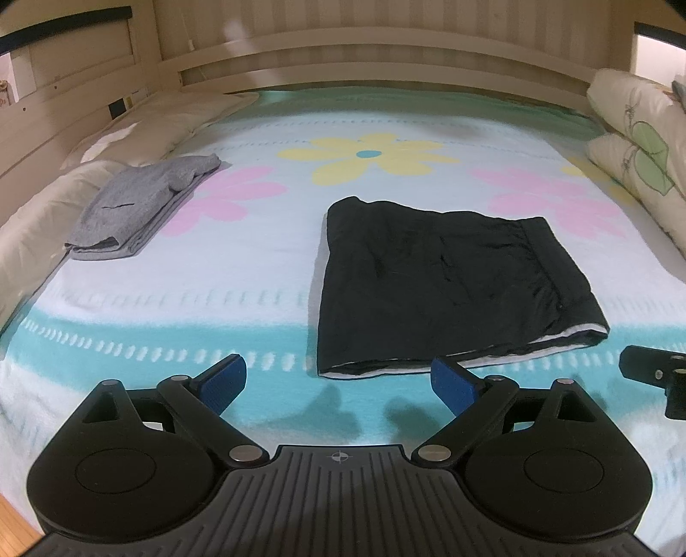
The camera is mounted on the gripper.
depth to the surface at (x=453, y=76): 96.9 cm
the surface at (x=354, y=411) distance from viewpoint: 24.3 cm
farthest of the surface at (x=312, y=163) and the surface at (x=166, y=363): The surface at (x=312, y=163)
